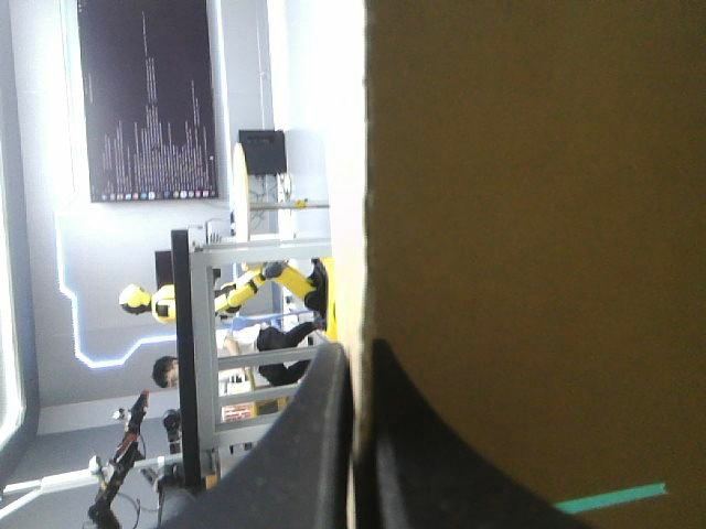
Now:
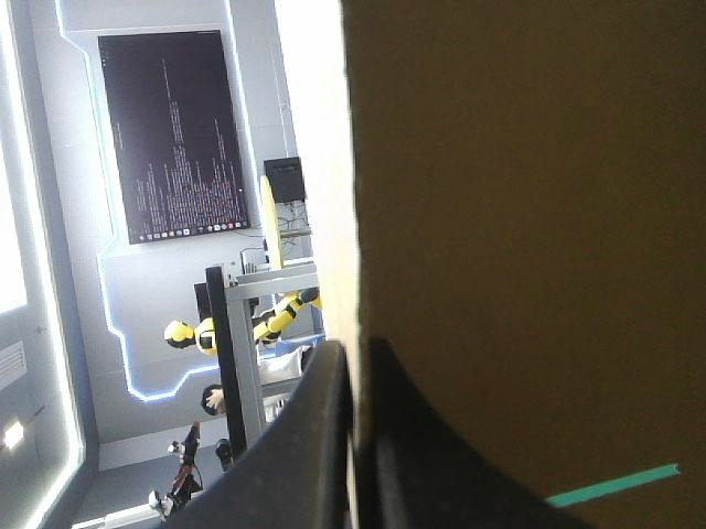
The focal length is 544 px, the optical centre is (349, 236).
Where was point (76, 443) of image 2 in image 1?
[16, 404]
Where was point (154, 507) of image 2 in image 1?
[95, 473]
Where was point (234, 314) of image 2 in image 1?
[196, 281]
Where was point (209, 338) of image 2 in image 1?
[165, 307]
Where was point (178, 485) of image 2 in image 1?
[121, 452]
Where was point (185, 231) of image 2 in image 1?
[150, 195]
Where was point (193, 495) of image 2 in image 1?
[136, 463]
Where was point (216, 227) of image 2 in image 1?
[183, 194]
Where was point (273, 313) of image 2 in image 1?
[234, 287]
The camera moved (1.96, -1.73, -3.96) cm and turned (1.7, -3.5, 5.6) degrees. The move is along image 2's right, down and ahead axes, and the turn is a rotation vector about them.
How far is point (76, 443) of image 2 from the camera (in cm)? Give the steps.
Same point in image 1: (16, 404)
Lens distortion: small
With the camera's turn undone = (16, 404) rotated by (-1.7, 3.5, -5.6) degrees = (75, 445)
Parallax in y = 445 - 443 = 2 px, too small to triangulate
Depth ≈ 509.5 cm
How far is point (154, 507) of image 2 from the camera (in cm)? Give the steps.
Same point in image 1: (95, 473)
Lens distortion: small
With the camera's turn undone = (95, 473) rotated by (-1.7, 3.5, -5.6) degrees = (156, 508)
Parallax in x = 156 - 154 = 2 px, too small to triangulate
Depth ≈ 183.8 cm
